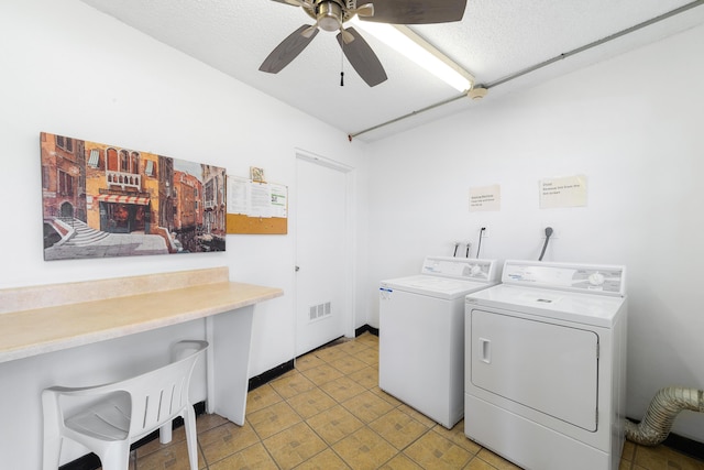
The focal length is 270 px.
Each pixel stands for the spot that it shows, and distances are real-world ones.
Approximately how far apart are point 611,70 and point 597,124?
1.23 ft

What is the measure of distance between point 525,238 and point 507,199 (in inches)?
14.8

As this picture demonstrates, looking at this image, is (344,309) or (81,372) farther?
(344,309)

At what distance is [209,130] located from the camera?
6.78 feet

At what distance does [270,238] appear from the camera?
98.5 inches

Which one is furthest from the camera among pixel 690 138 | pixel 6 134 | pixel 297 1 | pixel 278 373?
pixel 278 373

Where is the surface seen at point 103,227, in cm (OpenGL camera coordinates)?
(-143, 4, -155)

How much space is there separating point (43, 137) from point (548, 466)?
10.4 feet

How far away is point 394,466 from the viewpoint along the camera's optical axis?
158cm

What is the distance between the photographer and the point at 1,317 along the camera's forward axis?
122cm

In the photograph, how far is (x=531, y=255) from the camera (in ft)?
7.53

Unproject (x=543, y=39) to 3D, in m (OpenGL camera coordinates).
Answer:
(1.25, 1.28, -1.75)

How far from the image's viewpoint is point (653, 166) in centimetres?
180

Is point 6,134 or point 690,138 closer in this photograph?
point 6,134

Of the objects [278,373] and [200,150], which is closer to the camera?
[200,150]

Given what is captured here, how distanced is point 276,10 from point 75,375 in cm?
232

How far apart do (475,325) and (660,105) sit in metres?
1.91

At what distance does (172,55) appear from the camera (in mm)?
1866

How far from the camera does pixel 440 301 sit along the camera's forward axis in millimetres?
1913

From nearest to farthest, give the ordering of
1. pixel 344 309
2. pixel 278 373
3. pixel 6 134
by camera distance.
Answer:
pixel 6 134
pixel 278 373
pixel 344 309

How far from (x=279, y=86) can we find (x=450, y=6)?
168cm

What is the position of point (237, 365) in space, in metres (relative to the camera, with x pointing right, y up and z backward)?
(-0.81, -0.92, -1.89)

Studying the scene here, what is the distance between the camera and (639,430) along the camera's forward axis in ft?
5.69
